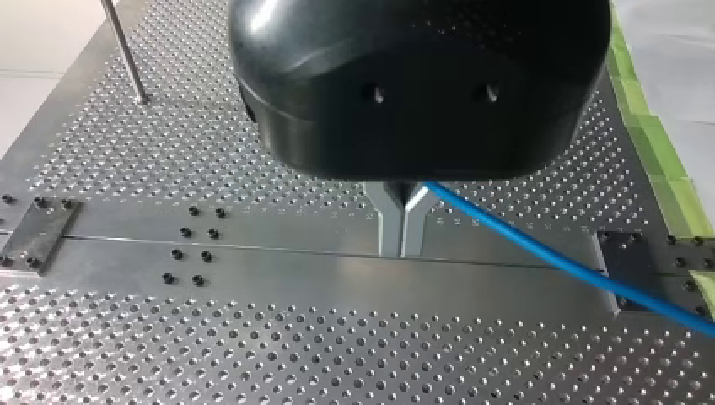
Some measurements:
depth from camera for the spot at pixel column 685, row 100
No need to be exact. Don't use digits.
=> Seven hundred thirty-seven millimetres
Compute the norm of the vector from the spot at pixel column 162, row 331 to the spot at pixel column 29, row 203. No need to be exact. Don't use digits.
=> Two hundred forty-six millimetres
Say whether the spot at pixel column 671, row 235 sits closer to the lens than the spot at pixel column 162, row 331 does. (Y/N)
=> N
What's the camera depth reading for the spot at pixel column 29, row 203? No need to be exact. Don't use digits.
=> Five hundred seventy-nine millimetres
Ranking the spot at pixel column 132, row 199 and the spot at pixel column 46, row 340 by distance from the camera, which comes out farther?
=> The spot at pixel column 132, row 199
